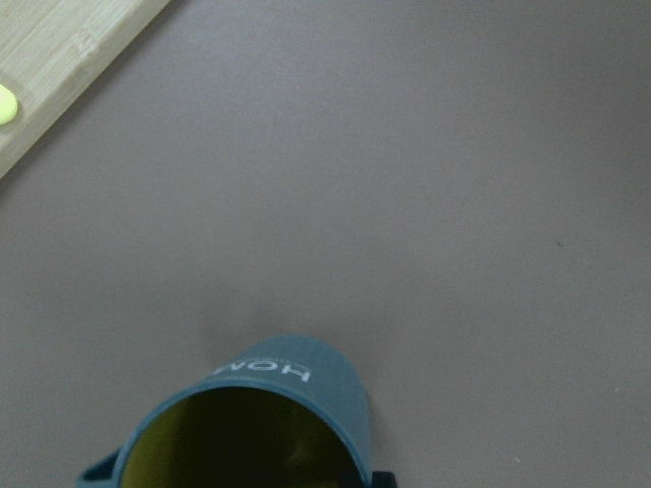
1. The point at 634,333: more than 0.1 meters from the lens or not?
yes
